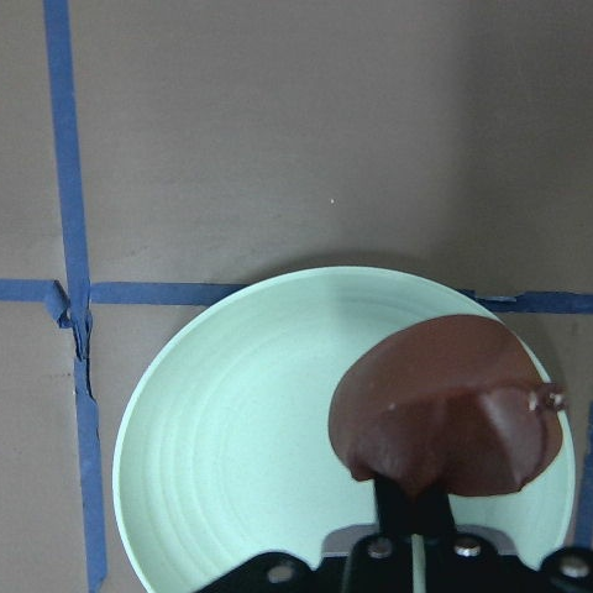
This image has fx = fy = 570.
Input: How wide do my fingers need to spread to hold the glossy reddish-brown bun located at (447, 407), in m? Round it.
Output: Approximately 0.04 meters.
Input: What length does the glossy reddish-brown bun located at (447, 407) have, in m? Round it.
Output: Approximately 0.06 meters.
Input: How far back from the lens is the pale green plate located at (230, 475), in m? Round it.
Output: Approximately 0.27 meters.
